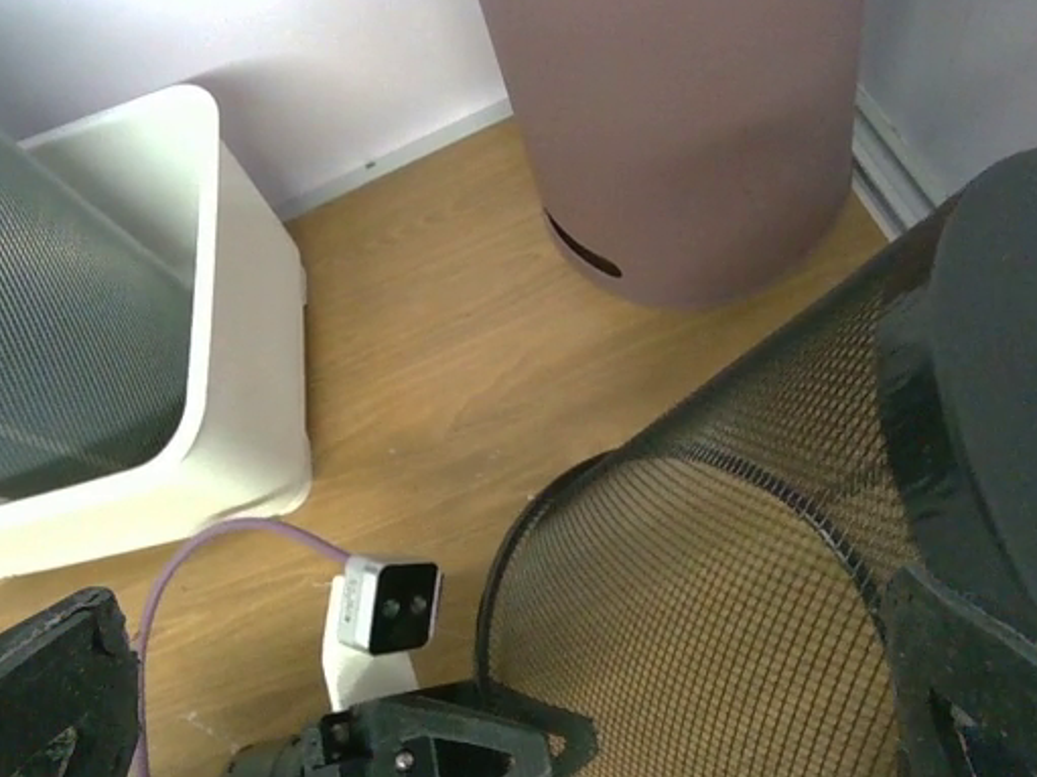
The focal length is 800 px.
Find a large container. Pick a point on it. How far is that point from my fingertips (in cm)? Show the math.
Where the fingertips would meet: pixel (510, 627), depth: about 9.6 cm
Large container: pixel (672, 7), depth: about 33.2 cm
Ahead = object depth - fingertip depth = 33.2 - 9.6 = 23.6 cm
Right of the fingertips: about 6.9 cm
Down from the fingertips: about -17.9 cm
Total distance = sqrt(ahead^2 + right^2 + down^2) = sqrt(23.6^2 + 6.9^2 + (-17.9)^2) = 30.4 cm
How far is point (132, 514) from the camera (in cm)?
44.4
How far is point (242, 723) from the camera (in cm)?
50.2
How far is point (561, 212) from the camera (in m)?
0.519
